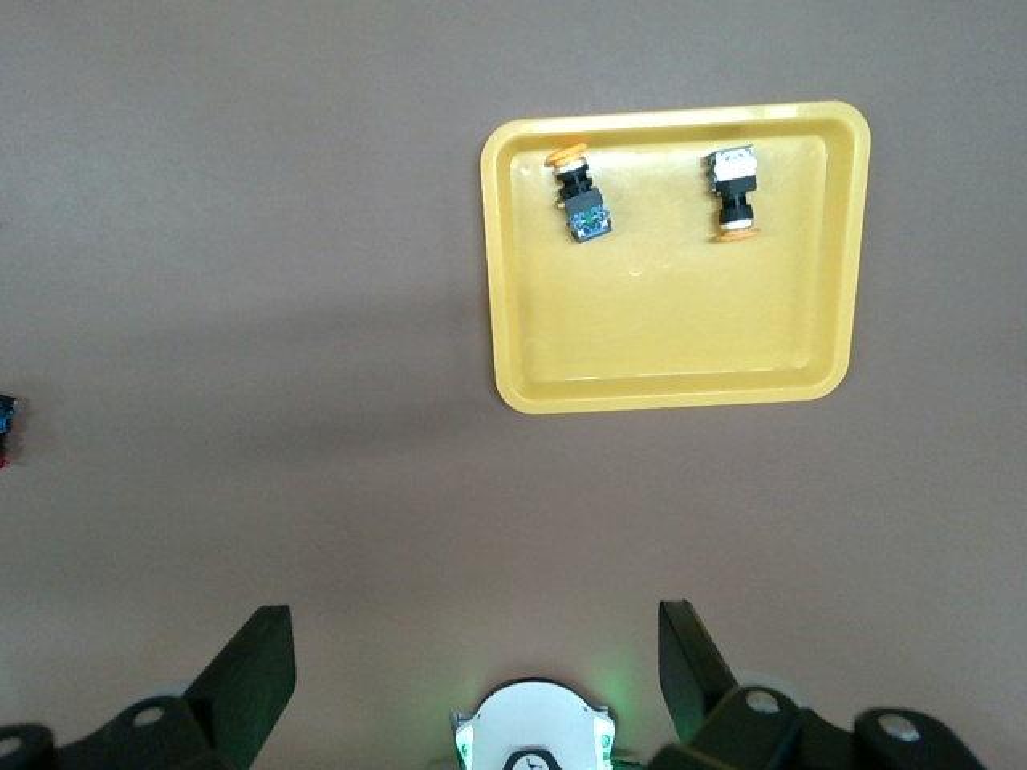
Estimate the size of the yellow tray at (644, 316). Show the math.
Physical size ~ 33.2 cm
Opposite edges: (489, 270), (859, 248)
Apparent size = sqrt((859 - 489)**2 + (270 - 248)**2) = 371 px
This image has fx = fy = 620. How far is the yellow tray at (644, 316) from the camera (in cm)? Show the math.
Depth = focal length * physical size / apparent size = 620 * 33.2 / 371 = 55.5 cm
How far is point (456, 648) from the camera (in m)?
0.710
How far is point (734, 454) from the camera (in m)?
0.637
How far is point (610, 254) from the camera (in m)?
0.579
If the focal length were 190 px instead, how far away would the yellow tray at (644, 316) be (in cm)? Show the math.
Depth = focal length * physical size / apparent size = 190 * 33.2 / 371 = 17.0 cm
